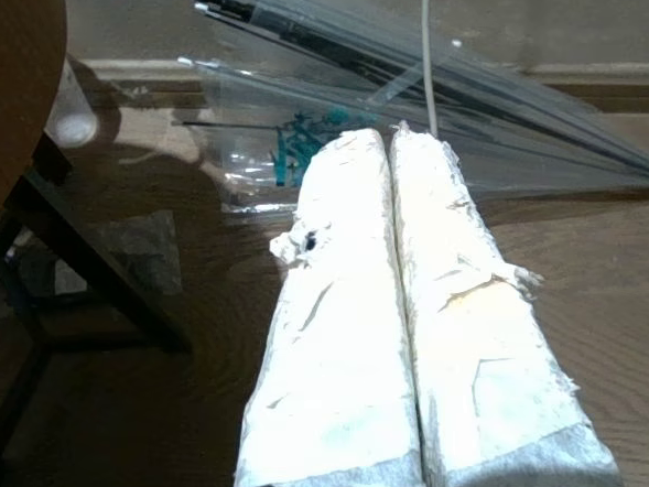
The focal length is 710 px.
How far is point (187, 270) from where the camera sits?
2.622 ft

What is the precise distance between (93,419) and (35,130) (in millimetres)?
467

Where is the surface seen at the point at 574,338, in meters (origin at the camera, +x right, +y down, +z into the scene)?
(0.261, 0.099, 0.750)

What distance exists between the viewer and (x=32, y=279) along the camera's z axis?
79.1 cm

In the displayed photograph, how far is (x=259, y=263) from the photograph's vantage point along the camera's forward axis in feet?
2.623

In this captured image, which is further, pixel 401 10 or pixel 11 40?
pixel 401 10

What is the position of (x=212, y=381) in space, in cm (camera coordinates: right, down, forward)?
(-11.8, 14.3, 75.4)

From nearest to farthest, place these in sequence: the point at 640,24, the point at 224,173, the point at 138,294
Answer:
the point at 138,294 < the point at 640,24 < the point at 224,173

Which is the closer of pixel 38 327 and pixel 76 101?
pixel 38 327

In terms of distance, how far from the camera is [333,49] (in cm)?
64.8

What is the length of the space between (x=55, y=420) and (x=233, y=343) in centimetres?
19.9

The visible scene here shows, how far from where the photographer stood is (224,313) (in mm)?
779

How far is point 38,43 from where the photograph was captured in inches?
13.85

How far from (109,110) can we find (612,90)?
61.0cm

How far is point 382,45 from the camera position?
0.645m

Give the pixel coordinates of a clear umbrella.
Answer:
(455, 104)

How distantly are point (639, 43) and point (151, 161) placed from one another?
57.1cm

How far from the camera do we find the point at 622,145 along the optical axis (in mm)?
748
